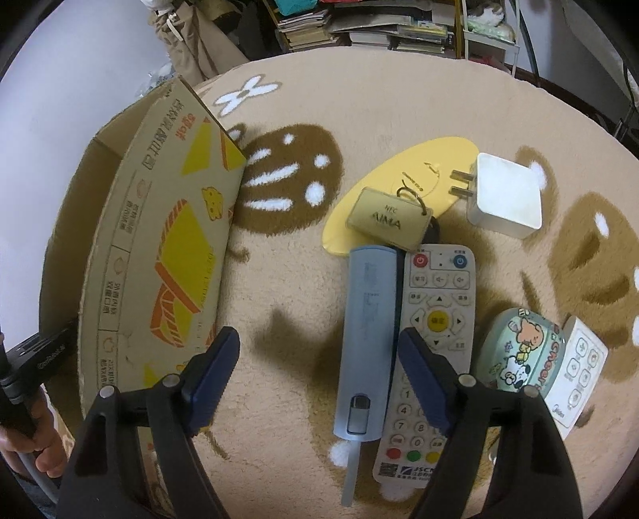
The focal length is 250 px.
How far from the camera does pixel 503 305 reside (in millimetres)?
118

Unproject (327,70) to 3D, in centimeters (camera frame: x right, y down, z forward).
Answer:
(1.1, -24.0, 23.3)

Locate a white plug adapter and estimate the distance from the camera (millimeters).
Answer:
(505, 195), 114 millimeters

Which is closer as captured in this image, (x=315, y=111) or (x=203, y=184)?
(x=203, y=184)

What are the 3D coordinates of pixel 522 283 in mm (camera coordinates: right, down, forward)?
(130, 12, 117)

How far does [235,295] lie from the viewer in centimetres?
17.3

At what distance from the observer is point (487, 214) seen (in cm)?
11.7

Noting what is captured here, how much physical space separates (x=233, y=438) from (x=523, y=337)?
201 millimetres

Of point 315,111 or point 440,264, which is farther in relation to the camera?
point 315,111

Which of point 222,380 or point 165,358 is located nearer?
point 222,380

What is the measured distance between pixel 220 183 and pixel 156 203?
0.225 ft

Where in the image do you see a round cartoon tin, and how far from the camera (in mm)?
[520, 351], 90 mm

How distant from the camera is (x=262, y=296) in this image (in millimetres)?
166

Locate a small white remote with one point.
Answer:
[579, 375]

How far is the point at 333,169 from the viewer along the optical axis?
17.8 centimetres

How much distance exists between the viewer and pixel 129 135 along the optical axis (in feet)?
0.515

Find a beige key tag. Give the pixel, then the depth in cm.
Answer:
(389, 217), 14.4 cm

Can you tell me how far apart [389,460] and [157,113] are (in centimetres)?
23.6

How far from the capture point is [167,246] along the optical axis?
0.408 ft

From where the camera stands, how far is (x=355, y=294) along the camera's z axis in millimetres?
127

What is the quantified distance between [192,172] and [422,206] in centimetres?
15.0
